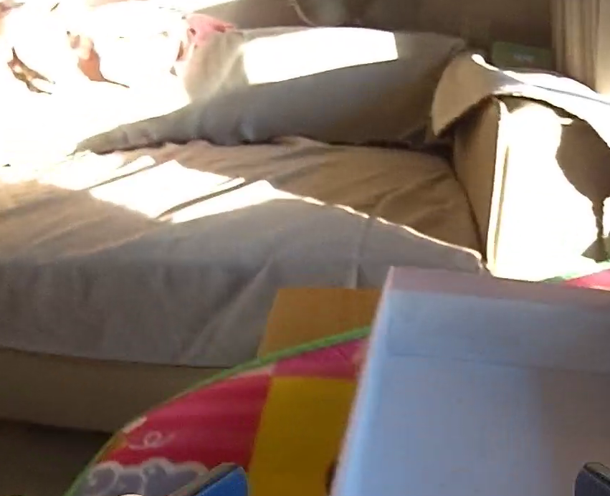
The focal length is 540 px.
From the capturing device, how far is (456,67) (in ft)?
3.446

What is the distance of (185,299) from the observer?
767 mm

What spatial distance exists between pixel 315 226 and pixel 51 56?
38.71 inches

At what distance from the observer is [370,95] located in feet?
3.957

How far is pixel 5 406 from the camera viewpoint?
940mm

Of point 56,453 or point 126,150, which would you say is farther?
point 126,150

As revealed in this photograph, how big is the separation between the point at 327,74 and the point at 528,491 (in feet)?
3.667

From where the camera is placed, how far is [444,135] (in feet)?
3.698

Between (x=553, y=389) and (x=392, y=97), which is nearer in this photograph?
(x=553, y=389)

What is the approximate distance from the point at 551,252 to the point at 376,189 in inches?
13.04

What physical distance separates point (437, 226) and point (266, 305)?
0.906ft

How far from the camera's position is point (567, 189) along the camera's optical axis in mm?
644

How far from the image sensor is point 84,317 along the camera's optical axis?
2.640 feet

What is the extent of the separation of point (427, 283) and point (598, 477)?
0.741 ft

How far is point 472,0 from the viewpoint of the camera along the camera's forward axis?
1246mm

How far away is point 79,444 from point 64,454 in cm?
3.9

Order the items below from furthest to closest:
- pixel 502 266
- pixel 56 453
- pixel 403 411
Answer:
pixel 56 453 → pixel 502 266 → pixel 403 411

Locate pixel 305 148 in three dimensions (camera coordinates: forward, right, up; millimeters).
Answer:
(1124, -3, 209)

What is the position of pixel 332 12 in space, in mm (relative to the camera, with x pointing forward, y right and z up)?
(1273, 46, 599)

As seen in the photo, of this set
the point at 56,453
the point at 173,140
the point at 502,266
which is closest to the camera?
the point at 502,266

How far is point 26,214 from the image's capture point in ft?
3.042

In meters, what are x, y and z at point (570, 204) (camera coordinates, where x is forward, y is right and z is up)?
(0.651, 0.347, 0.067)

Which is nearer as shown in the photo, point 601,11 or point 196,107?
point 601,11
